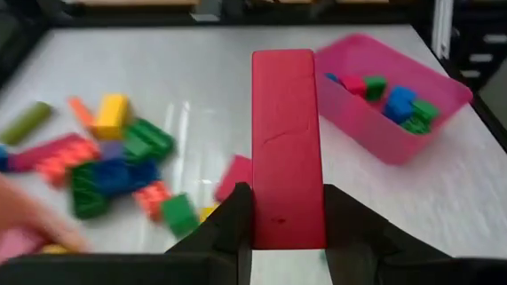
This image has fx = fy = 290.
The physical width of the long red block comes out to 1 inch.
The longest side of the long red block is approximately 3 inches.
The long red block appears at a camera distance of 4 inches.
